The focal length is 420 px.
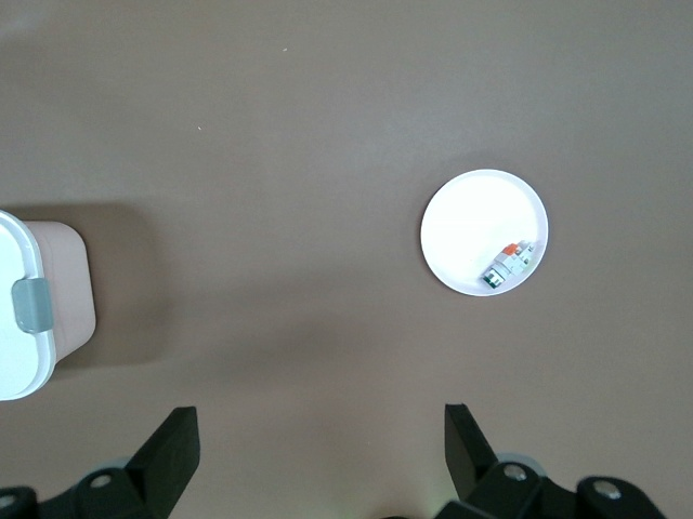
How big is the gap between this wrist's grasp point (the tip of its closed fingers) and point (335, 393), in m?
0.52

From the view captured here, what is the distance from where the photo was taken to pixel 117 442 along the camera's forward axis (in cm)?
68.3

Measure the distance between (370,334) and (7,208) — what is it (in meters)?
0.59

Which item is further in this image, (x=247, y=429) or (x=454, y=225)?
(x=247, y=429)

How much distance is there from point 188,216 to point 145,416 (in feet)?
1.10

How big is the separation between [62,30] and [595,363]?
934 millimetres

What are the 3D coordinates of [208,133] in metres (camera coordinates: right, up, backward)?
(-0.206, 0.187, -0.610)

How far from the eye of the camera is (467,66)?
59.0cm

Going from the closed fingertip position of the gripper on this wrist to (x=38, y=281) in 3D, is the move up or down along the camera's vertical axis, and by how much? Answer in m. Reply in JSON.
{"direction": "up", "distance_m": 0.035}

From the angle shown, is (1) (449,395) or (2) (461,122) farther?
(1) (449,395)

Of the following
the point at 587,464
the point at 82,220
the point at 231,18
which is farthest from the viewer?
the point at 587,464

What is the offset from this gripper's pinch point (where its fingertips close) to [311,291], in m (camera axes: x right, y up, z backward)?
(-0.047, 0.013, -0.477)

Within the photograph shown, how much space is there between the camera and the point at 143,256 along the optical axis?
638mm

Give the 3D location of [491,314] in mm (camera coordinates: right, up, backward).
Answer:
(217, -81, -640)

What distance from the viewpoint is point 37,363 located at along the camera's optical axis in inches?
19.67

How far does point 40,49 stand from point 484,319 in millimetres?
763

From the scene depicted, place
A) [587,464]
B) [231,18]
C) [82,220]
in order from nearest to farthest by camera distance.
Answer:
[231,18] < [82,220] < [587,464]

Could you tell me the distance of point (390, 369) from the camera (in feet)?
2.15

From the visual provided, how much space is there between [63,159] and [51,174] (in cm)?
3.0

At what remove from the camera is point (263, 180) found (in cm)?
61.8

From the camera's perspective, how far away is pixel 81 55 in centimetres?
59.8

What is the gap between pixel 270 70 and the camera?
596 millimetres

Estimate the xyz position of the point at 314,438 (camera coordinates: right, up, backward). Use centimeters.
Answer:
(-5.6, -28.7, -67.5)

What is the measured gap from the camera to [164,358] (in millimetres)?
660

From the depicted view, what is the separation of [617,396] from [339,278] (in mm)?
478

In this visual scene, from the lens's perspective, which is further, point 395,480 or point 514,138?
point 395,480

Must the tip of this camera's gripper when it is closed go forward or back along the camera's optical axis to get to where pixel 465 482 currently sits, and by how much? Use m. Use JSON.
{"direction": "back", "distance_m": 0.040}
